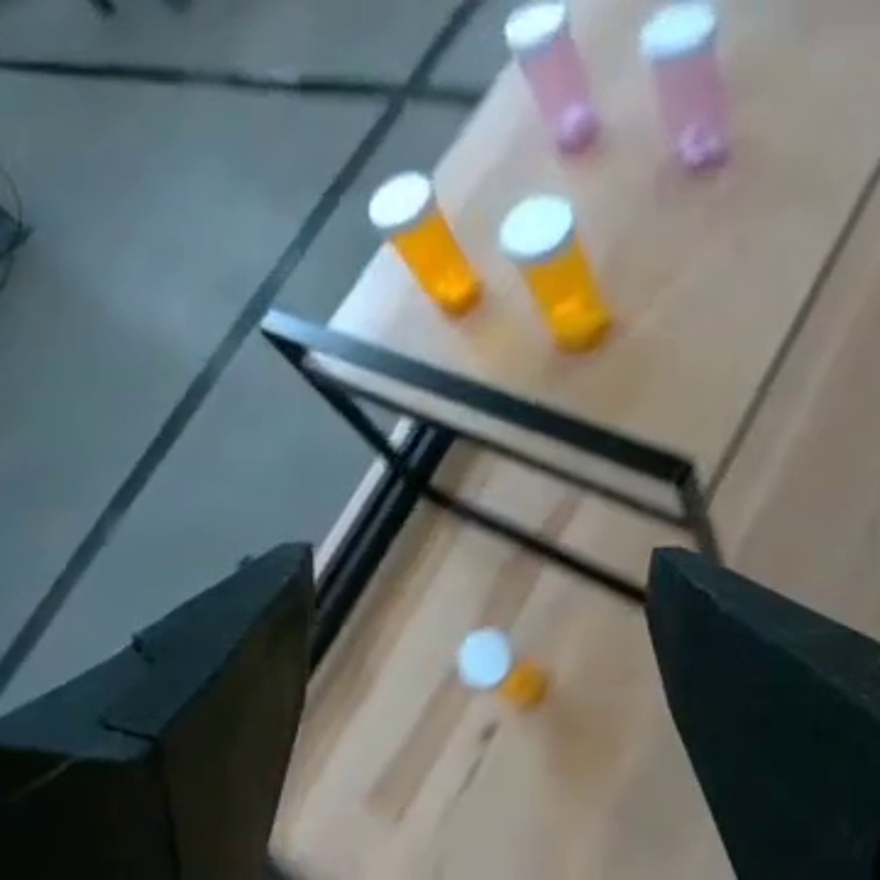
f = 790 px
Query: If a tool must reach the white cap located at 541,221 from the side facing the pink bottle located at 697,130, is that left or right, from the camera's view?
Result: right
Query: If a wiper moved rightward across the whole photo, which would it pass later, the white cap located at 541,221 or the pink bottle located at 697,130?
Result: the pink bottle
